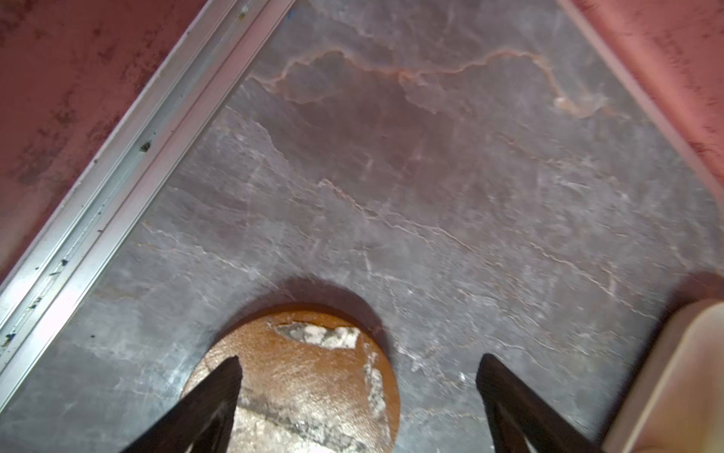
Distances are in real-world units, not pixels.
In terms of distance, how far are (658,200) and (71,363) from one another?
0.34m

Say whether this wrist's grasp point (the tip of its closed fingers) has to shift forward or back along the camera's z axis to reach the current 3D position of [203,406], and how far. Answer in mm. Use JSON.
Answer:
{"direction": "back", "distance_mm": 21}

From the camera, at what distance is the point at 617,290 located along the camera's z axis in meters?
0.17

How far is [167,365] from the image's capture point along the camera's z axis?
0.417 feet

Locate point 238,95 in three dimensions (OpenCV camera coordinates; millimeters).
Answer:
(-59, -58, 123)

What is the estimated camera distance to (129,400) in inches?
4.94

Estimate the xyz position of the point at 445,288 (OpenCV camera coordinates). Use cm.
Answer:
(5.0, 3.5, 14.8)

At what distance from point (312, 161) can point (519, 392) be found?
0.388 feet

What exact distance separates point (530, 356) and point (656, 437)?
0.375 feet

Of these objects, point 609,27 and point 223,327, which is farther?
point 609,27

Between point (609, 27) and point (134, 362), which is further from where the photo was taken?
point (609, 27)

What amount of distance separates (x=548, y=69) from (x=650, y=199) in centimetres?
10.7

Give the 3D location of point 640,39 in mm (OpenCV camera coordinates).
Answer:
(177, -109, 160)

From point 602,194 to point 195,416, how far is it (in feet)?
0.75

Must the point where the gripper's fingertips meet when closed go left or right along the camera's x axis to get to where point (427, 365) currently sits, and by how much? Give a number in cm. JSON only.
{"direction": "right", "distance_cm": 4.1}

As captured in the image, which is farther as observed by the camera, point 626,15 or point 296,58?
point 626,15

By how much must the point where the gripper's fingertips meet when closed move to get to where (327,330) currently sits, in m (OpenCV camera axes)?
(-0.015, -0.001, 0.033)

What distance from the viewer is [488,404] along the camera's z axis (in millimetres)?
89

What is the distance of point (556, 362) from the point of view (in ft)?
0.54

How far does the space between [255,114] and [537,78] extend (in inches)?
6.25

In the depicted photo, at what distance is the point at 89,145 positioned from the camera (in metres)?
0.14

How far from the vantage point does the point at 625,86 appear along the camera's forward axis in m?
0.16

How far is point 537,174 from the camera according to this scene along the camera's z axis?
15.2cm

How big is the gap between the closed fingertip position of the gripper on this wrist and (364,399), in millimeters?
53

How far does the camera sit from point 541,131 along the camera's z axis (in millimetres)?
150
